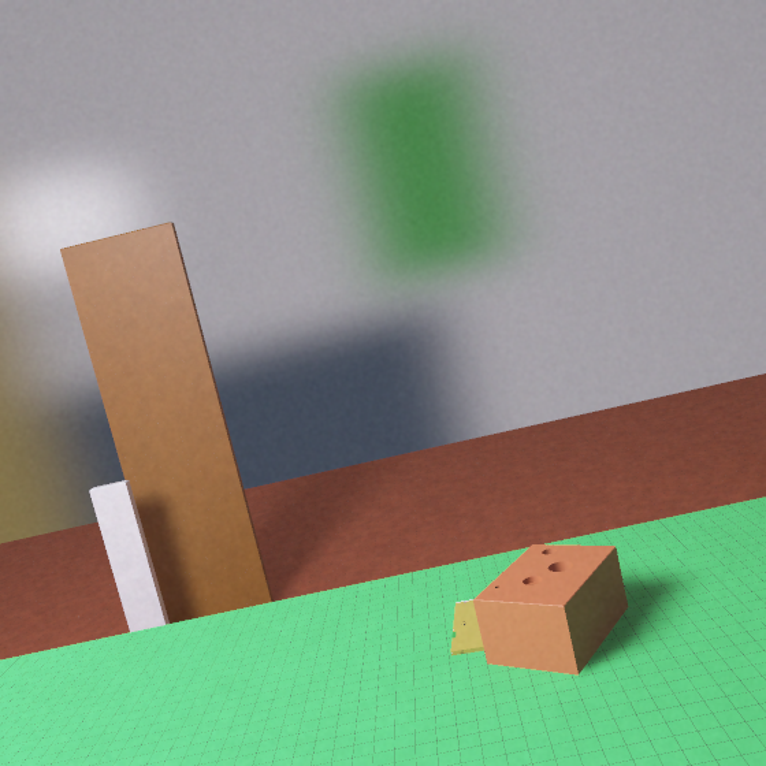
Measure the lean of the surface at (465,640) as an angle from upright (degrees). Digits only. 90
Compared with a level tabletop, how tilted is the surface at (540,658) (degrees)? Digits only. 90
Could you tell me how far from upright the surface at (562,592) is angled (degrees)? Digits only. 89
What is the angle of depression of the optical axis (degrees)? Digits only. 7
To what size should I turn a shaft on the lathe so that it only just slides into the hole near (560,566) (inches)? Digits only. 0.8
